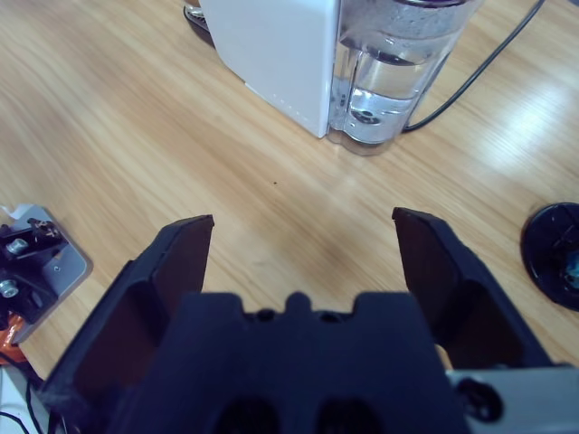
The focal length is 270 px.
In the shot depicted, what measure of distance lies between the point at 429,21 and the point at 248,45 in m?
0.183

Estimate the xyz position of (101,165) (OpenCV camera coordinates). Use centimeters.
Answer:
(-23.1, -7.6, 31.5)

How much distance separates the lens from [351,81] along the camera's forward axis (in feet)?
0.736

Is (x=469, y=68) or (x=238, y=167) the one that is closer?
(x=238, y=167)

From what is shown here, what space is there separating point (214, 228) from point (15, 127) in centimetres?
31.5

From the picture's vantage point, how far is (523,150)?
29.8cm

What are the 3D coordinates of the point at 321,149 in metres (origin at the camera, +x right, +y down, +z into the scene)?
(0.028, -0.093, 0.309)

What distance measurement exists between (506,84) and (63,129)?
1.809ft

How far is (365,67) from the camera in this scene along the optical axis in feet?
0.661

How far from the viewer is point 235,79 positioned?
1.120ft

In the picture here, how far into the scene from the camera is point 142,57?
1.176 ft

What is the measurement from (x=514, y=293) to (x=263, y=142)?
305mm

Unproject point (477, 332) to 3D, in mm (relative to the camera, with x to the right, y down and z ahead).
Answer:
(49, 28, 72)

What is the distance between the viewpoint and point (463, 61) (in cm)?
33.4

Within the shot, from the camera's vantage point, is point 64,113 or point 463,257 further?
point 64,113

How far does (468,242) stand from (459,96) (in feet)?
0.585

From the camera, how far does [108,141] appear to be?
324 millimetres

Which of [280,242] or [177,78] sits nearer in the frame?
[280,242]

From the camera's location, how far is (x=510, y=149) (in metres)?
0.299

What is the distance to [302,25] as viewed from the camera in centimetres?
19.8

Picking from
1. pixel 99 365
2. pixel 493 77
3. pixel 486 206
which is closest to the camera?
pixel 99 365

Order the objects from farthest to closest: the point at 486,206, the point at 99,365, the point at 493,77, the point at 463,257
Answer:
the point at 493,77 > the point at 486,206 > the point at 463,257 > the point at 99,365

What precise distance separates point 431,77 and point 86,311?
0.390 metres
